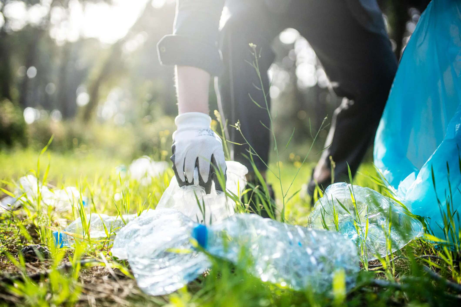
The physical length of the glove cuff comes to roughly eight centimetres.
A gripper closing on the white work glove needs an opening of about eleven centimetres.
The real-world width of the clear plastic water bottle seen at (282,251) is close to eight centimetres.
